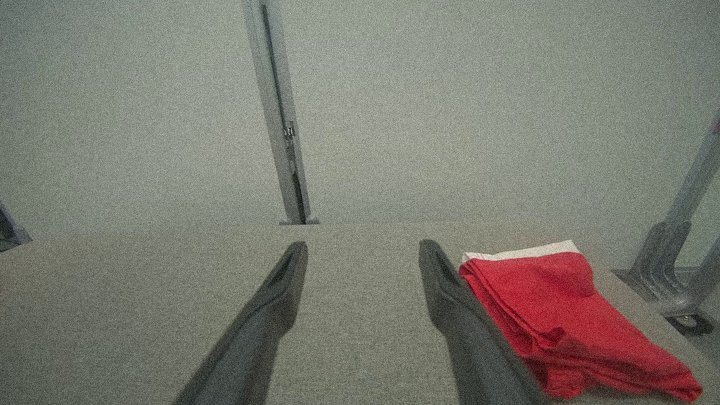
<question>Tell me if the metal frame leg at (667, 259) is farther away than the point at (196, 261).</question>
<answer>Yes</answer>
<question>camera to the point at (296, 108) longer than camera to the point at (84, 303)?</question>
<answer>Yes</answer>
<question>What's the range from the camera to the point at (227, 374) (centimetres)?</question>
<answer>I'd estimate 5.8 cm.</answer>
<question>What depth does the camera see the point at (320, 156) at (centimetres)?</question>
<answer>Depth: 72.7 cm.</answer>
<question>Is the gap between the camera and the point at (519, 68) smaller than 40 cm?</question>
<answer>No</answer>
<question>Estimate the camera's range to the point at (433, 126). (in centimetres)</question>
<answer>Depth: 66.0 cm.</answer>
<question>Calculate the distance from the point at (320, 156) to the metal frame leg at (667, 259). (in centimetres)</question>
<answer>Close to 99.4 cm.</answer>
